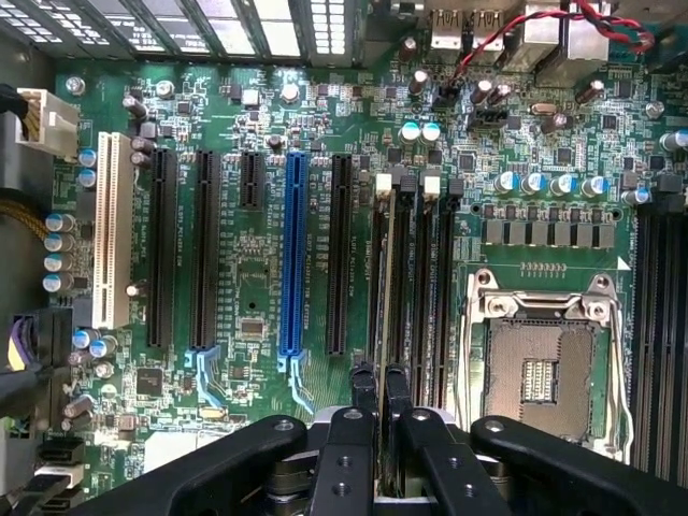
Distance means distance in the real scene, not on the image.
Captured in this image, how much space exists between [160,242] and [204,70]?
8.3 centimetres

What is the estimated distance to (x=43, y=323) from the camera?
0.177 metres

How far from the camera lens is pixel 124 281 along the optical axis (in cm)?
19.0

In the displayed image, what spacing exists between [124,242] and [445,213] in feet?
0.477

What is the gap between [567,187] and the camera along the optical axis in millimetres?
189

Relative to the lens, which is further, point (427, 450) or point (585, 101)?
point (585, 101)

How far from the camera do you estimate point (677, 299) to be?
0.196m

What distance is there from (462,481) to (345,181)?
136 mm

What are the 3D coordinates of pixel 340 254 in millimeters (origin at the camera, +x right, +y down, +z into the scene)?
(-1, -4, 190)

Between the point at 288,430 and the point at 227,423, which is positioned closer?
the point at 288,430

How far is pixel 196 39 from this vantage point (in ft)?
0.584

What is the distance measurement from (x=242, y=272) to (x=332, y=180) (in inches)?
2.36

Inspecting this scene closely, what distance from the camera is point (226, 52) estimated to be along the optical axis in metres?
0.188

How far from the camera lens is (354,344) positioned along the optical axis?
19.8cm

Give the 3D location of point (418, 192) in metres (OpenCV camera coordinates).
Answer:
(0.035, -0.032, 0.195)

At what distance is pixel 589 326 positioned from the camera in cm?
19.5
